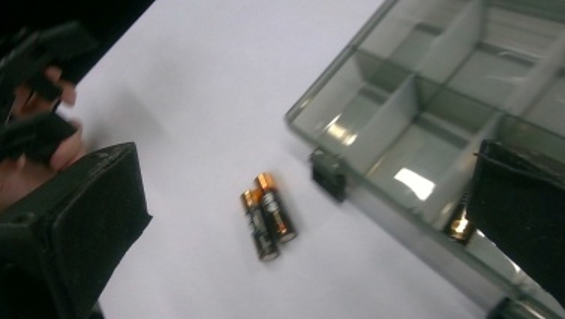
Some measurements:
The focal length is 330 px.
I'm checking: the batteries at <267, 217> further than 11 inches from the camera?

no

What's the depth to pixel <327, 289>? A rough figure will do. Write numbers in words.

eight inches

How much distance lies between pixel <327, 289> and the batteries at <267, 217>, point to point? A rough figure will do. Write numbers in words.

two inches

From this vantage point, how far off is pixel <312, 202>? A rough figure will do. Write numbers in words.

nine inches

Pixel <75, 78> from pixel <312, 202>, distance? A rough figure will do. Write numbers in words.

sixteen inches

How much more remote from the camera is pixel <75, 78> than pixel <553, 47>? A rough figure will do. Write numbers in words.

twelve inches

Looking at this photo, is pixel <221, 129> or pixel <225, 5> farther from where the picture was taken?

pixel <225, 5>

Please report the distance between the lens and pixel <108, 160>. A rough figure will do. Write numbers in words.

three inches

